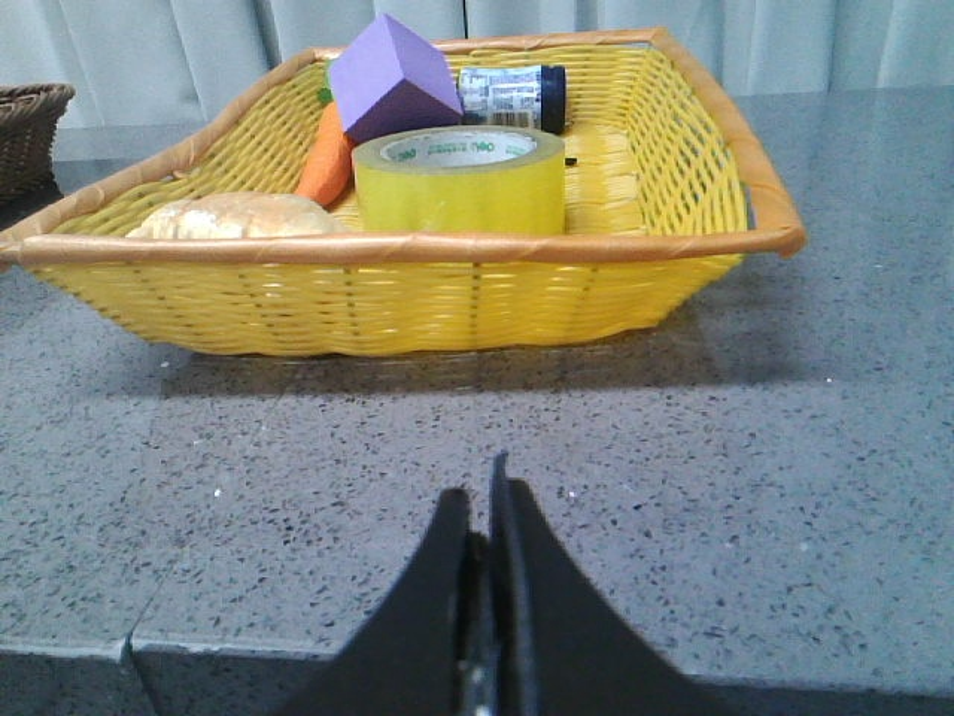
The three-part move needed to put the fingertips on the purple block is 54 millimeters to the left, 63 millimeters up and 389 millimeters forward.
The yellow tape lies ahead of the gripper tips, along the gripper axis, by 243 millimeters.
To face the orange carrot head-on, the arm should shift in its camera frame up.
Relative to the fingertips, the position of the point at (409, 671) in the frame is lower.
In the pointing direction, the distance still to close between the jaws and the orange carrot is 383 millimeters.
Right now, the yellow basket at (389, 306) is 175 millimeters from the gripper tips.
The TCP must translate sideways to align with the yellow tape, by 11 millimeters to the left.
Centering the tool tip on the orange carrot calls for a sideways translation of 100 millimeters to the left.
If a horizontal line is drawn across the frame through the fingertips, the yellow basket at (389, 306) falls above it.
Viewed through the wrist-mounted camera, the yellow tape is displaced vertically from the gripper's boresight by 22 millimeters up.
